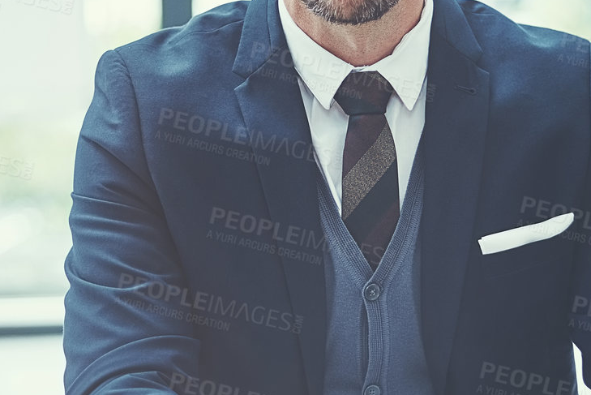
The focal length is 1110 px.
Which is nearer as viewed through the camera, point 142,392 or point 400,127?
point 142,392

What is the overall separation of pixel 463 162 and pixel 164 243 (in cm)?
35

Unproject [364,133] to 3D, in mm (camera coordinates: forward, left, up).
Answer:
(1272, -78, 73)

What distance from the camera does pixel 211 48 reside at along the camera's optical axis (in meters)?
1.32

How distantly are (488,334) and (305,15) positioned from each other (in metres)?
0.43

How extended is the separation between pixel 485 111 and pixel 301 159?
0.74 feet

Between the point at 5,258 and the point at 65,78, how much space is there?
2.19ft

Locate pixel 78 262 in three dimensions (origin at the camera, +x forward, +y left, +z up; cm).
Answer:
(118, 23, -7)

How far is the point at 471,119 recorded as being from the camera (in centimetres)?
127

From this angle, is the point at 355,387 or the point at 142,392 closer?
the point at 142,392

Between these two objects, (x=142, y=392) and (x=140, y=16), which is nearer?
(x=142, y=392)

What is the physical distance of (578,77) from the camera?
133 centimetres

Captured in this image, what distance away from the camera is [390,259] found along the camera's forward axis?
124cm

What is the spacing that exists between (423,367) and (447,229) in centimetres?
16

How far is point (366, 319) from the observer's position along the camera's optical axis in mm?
1233

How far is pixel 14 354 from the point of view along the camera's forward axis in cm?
411

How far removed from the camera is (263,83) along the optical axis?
1278 millimetres

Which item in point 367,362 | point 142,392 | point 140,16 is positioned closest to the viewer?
point 142,392

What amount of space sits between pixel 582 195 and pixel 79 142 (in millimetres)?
584

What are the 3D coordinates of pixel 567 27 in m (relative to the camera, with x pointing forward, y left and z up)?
(4.31, -1.05, 0.66)

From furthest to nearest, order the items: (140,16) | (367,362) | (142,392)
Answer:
(140,16)
(367,362)
(142,392)

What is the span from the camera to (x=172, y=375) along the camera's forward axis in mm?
1110

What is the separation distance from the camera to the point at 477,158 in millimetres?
1263
